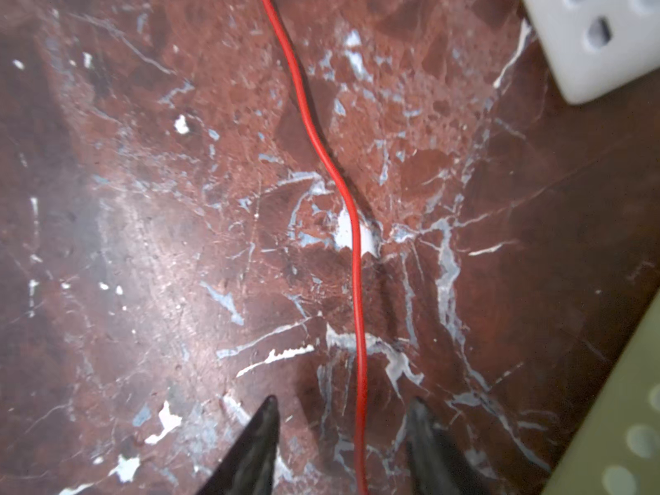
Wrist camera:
What's the length of the vector from pixel (609,403) to pixel (539,467) in inches? Tell me briefly.

I'd say 1.4 inches.

Estimate the camera's range to pixel (590,331). I need it in inches. Tell me briefly.

Maybe 4.3 inches.

Would you say pixel (631,262) sits under 7 inches away from the camera? Yes or no?

yes

Say the depth of pixel (545,451). I need it in inches. Tell me briefly.

Close to 4.3 inches.

Where along the depth axis is pixel (609,403), counting from the camera in inches? Tell me briefly.

Somewhere near 3.9 inches.

What distance separates pixel (74,449) from pixel (631,262) in inches? Tell me briefly.

Around 9.2 inches.

